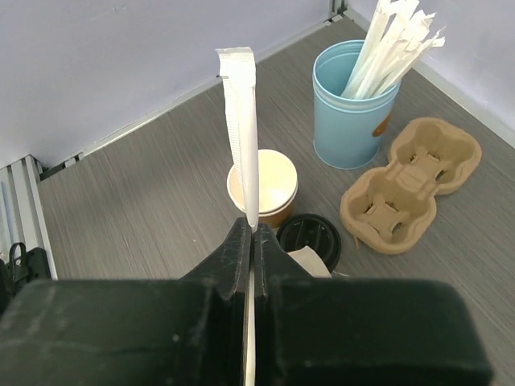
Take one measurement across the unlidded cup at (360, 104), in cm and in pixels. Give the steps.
True span ~ 9.5 cm
Edges: (315, 104), (392, 104)
Span in the image = 392 - 315 = 77 px
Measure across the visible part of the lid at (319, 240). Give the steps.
True span ~ 8.3 cm
Edges: (282, 224), (340, 250)
Span in the image = sqrt((340 - 282)**2 + (250 - 224)**2) = 64 px
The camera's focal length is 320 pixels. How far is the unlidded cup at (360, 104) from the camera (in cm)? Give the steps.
Distance from the camera = focal length * true span / span in the image = 320 * 9.5 / 77 = 39.5 cm
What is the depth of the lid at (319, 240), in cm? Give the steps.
Distance from the camera = focal length * true span / span in the image = 320 * 8.3 / 64 = 41.5 cm
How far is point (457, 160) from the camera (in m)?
0.44
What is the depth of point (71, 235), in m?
0.52
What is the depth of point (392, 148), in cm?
43.9
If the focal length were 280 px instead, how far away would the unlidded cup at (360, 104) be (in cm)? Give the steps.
Distance from the camera = focal length * true span / span in the image = 280 * 9.5 / 77 = 34.5 cm
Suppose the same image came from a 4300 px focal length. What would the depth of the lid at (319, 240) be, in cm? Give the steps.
Distance from the camera = focal length * true span / span in the image = 4300 * 8.3 / 64 = 557.7 cm
